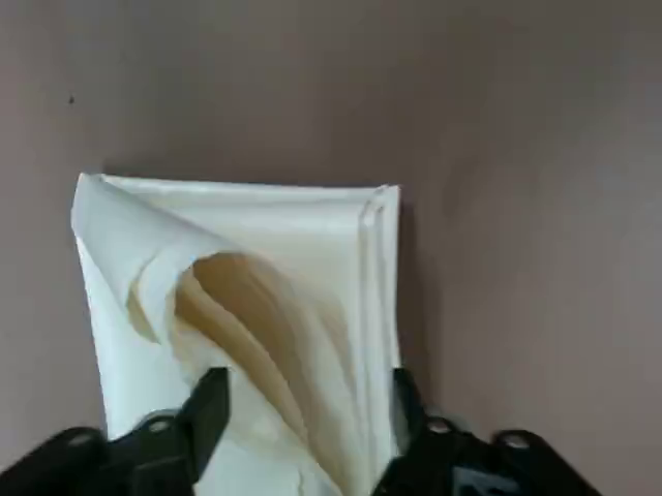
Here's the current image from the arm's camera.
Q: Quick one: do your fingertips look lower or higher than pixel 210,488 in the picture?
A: higher
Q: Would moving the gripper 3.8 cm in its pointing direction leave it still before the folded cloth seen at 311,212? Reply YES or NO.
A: YES
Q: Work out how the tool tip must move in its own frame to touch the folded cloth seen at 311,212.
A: left 0.4 cm; up 6.5 cm; forward 6.8 cm
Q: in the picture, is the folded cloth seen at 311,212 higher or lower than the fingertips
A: higher
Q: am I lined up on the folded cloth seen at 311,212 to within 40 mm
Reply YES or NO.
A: NO
